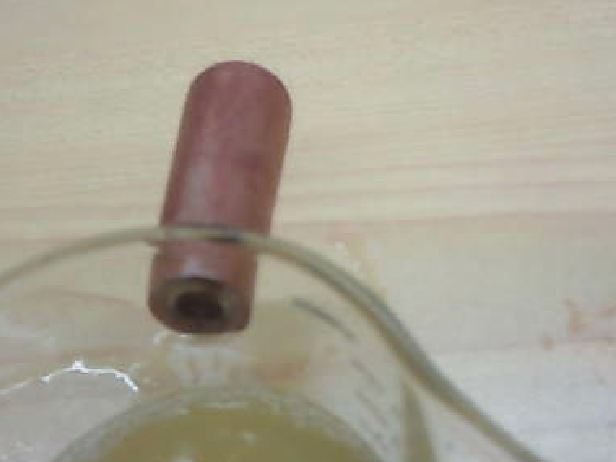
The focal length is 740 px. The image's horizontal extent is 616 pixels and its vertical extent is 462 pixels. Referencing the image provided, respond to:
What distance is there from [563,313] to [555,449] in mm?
28

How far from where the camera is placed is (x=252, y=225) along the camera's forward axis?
106mm

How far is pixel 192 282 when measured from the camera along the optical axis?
0.095 meters

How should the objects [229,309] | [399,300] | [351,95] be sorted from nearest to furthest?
[229,309], [399,300], [351,95]

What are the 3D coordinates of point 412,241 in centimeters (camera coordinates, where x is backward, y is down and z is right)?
(-15.4, 0.2, 2.2)

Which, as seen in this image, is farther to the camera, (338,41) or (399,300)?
(338,41)

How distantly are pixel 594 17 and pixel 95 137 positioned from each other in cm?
13.9

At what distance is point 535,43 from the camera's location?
0.651ft

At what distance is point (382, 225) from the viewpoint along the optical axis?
158 millimetres

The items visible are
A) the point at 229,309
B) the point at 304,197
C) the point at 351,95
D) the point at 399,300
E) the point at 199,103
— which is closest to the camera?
the point at 229,309

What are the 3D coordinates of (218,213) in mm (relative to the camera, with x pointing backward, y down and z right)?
(-103, -2, -12)

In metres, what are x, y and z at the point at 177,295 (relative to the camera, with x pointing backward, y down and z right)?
(-0.097, 0.008, -0.017)

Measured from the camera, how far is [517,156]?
168 mm

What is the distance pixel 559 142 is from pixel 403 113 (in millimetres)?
38

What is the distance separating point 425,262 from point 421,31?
0.282 ft

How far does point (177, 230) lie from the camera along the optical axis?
0.098m

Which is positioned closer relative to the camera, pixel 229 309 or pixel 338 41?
pixel 229 309

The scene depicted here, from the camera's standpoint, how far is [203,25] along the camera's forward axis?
221 millimetres

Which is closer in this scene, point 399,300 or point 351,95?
point 399,300

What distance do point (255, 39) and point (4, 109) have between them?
7.2cm

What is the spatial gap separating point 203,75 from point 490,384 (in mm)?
73

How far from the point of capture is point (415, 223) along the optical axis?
0.157 metres

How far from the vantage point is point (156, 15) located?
0.228 metres
